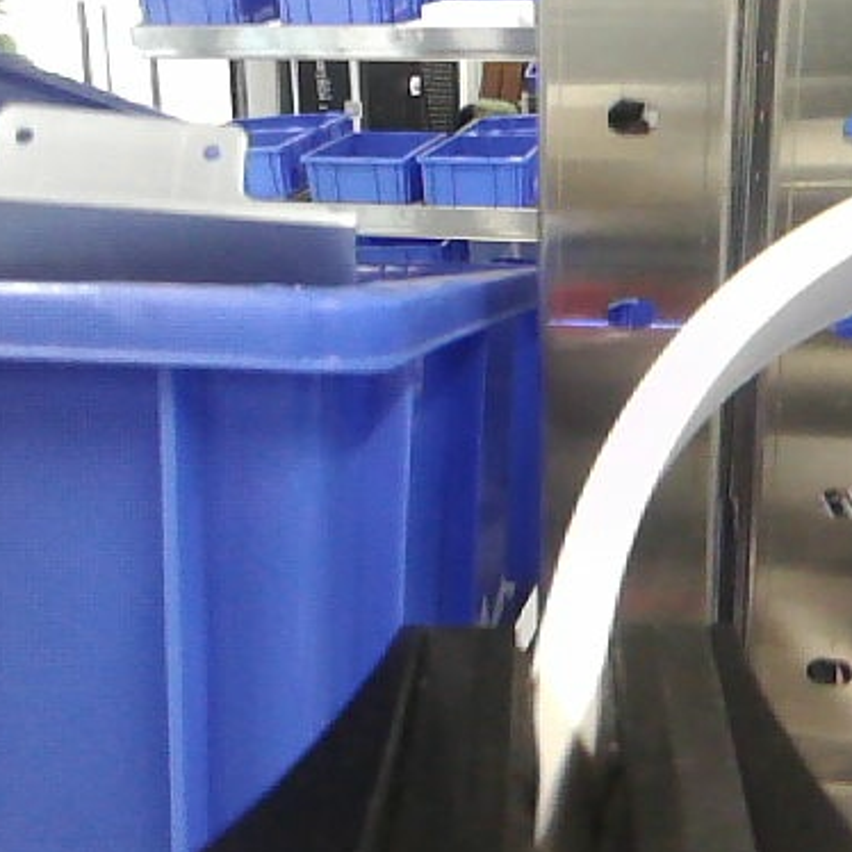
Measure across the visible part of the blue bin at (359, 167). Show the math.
True size ≈ 18.5 cm
Endpoints: (306, 167), (418, 167)
Apparent size = 418 − 306 = 112 px
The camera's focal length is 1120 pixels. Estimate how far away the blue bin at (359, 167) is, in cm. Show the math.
Depth = focal length × true size ÷ apparent size = 1120 × 18.5 ÷ 112 = 185.0 cm
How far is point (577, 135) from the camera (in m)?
0.279
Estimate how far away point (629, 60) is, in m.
0.273
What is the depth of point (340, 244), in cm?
23.0
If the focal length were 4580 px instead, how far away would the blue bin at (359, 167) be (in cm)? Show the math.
Depth = focal length × true size ÷ apparent size = 4580 × 18.5 ÷ 112 = 756.5 cm
